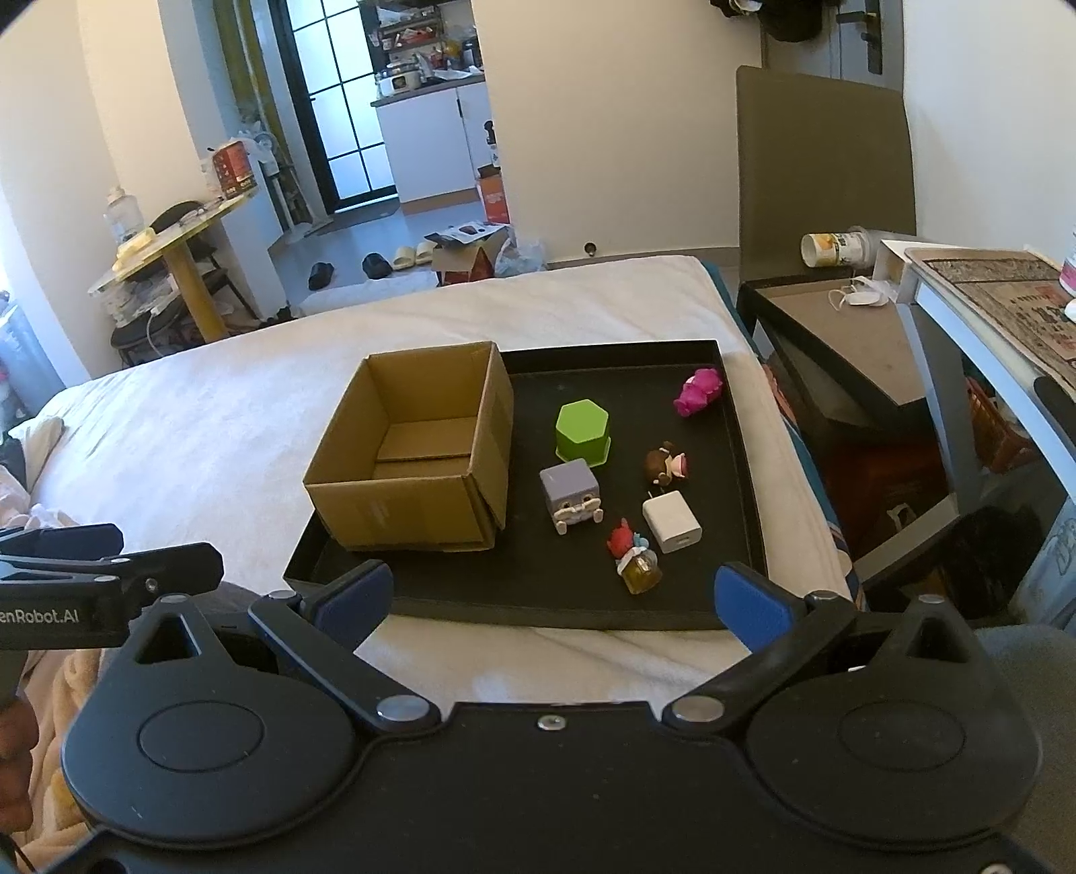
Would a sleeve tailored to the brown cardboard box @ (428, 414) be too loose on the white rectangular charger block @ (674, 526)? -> Yes
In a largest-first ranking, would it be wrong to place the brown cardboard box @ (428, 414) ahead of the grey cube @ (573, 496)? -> No
